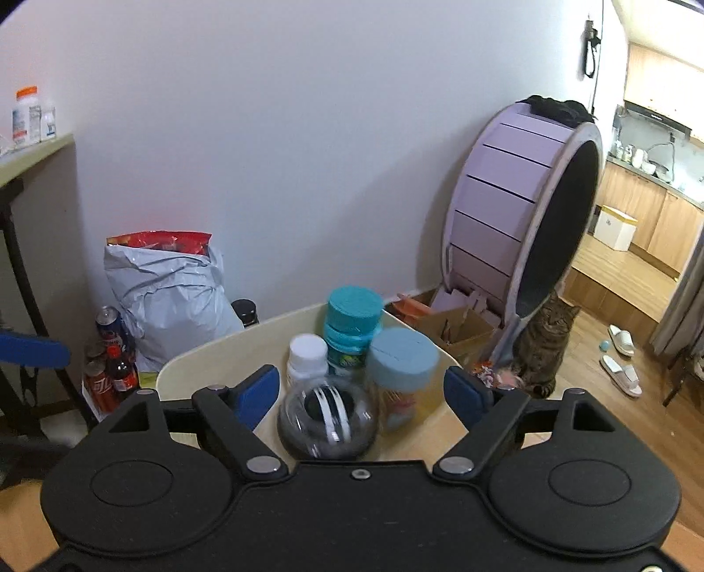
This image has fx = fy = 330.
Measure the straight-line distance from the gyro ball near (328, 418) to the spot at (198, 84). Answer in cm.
64.0

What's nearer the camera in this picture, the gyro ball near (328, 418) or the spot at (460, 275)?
gyro ball near (328, 418)

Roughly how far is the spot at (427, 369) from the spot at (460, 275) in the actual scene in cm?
91.1

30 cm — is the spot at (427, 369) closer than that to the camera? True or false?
true

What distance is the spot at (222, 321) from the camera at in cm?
64.2

